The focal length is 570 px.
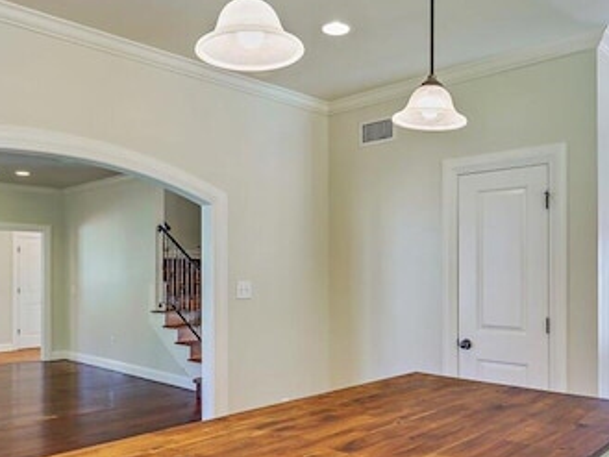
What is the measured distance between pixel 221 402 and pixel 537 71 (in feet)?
9.85

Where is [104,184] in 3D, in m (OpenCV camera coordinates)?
(-2.92, -0.62, 8.66)

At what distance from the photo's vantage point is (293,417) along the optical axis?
74.1 inches

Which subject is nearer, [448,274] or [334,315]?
[448,274]

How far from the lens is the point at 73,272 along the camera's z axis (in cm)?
936

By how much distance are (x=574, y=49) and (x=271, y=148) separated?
216cm

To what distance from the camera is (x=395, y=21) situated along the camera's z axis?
10.7 ft

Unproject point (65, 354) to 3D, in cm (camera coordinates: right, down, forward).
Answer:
(-387, 207, 935)

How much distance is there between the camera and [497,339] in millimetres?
3675

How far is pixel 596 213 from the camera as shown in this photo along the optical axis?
3302 mm

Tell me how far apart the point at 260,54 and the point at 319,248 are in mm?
2972

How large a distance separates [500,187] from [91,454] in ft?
9.99

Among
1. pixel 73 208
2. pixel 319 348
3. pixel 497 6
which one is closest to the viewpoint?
pixel 497 6

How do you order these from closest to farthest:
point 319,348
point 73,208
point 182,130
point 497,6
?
1. point 497,6
2. point 182,130
3. point 319,348
4. point 73,208

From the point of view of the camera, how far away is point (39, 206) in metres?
9.36

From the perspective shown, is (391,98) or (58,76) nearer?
(58,76)

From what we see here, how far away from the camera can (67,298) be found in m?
9.42

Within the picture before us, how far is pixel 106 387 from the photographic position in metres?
7.01

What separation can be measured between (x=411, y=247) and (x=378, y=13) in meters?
1.72

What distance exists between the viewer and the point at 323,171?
4.80m

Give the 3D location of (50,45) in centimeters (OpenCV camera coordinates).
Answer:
(-137, -98, 329)

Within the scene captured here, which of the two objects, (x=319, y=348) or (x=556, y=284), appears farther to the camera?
(x=319, y=348)

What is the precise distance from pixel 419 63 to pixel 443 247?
1.25m
